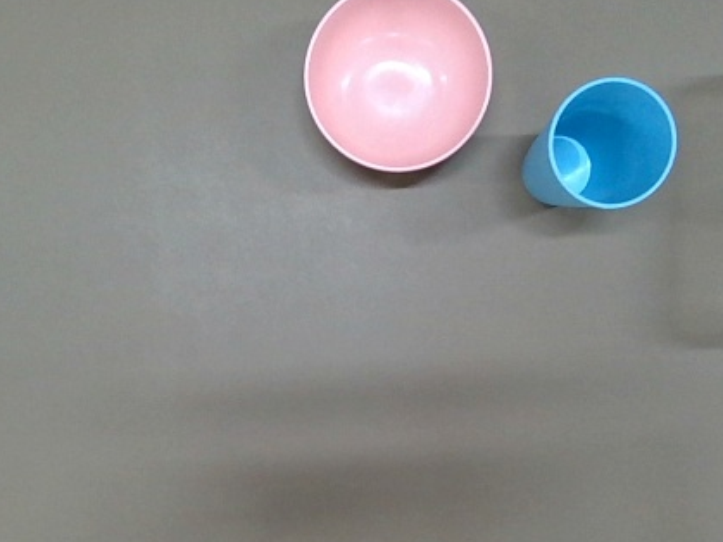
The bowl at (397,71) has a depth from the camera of 0.52 m.
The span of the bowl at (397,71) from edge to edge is 0.13 m.
